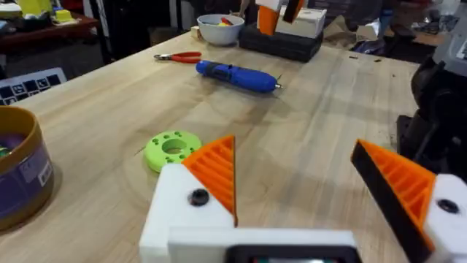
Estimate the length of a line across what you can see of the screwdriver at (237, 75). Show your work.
True size ≈ 4.1 cm
Edge pixels: (235, 85), (240, 67)
Size in pixels = √((240 − 235)² + (85 − 67)²) = 19 px
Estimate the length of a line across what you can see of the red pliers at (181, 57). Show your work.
True size ≈ 12.9 cm
Edge pixels: (154, 57), (200, 57)
Size in pixels = 200 − 154 = 46 px
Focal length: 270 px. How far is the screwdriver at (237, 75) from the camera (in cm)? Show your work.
Depth = focal length × true size / size in pixels = 270 × 4.1 / 19 = 58.3 cm
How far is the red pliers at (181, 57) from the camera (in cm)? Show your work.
Depth = focal length × true size / size in pixels = 270 × 12.9 / 46 = 75.7 cm
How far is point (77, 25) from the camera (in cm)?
137.2
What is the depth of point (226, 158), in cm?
16.8
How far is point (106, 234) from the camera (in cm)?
30.9
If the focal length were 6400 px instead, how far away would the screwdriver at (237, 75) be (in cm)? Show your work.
Depth = focal length × true size / size in pixels = 6400 × 4.1 / 19 = 1381.1 cm
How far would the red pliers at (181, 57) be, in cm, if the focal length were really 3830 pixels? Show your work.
Depth = focal length × true size / size in pixels = 3830 × 12.9 / 46 = 1074.1 cm
